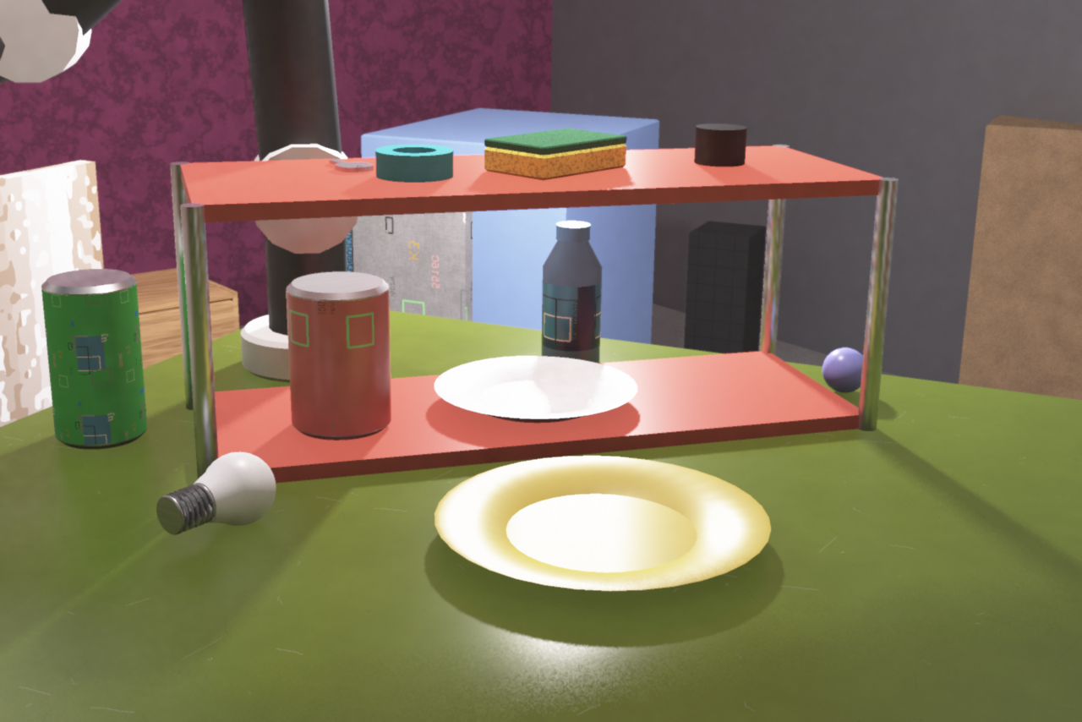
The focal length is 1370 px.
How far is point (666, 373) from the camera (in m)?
1.165
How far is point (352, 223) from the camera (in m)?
1.139
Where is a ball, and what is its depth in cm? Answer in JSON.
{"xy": [843, 370], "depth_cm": 113.8}
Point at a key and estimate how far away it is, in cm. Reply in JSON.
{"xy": [352, 166], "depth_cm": 101.8}
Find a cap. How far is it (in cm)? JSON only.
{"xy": [720, 144], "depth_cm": 105.7}
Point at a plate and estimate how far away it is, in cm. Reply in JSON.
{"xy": [602, 523], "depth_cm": 87.8}
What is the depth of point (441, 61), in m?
5.061
